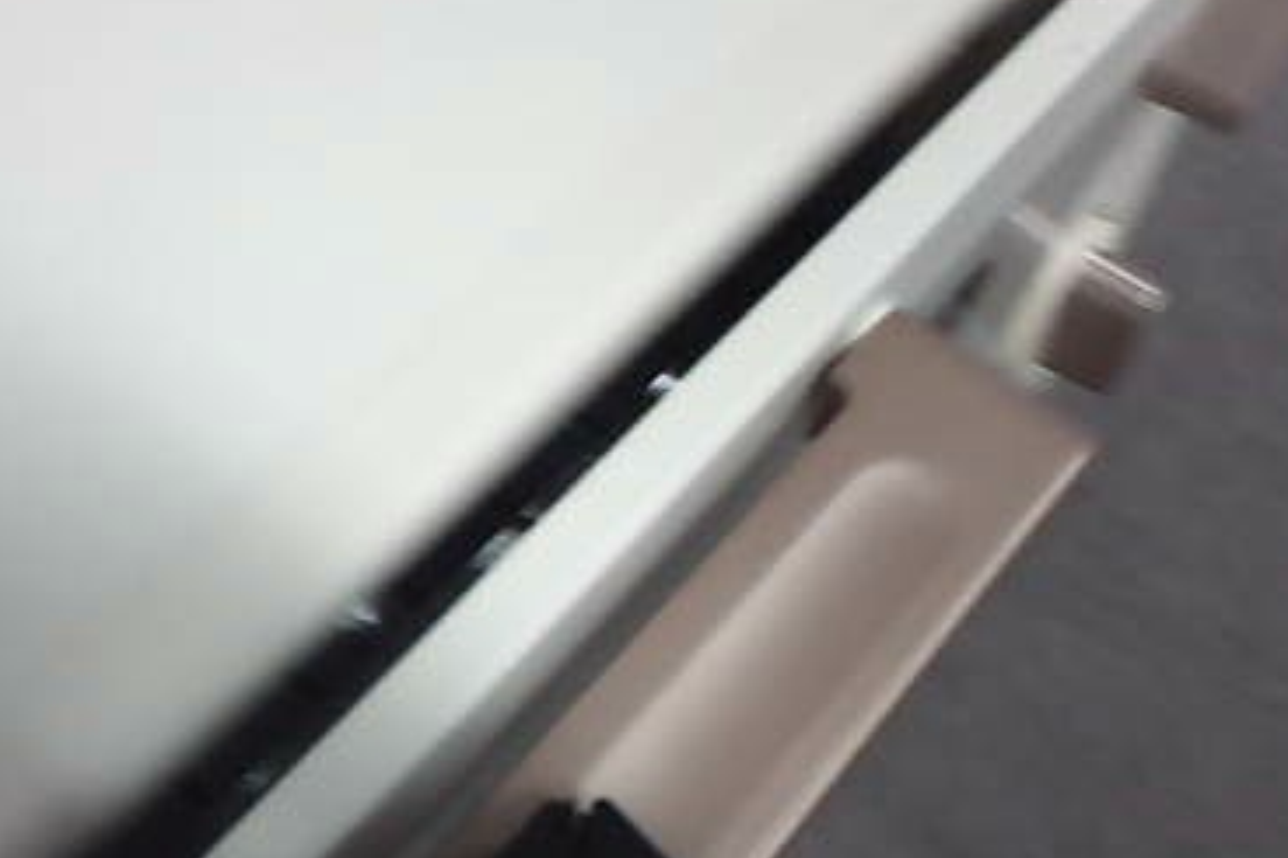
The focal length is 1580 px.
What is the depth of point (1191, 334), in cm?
41.0
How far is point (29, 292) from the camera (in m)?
0.16
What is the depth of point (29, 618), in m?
0.14
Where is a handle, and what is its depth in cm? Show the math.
Pixel: (726, 719)
Edge pixels: (712, 556), (893, 699)
Size in the image = √((893 − 712)² + (699 − 556)²) = 231 px
Physical size ≈ 2.0 cm
Depth = focal length × physical size ÷ size in the image = 1580 × 2.0 ÷ 231 = 13.7 cm
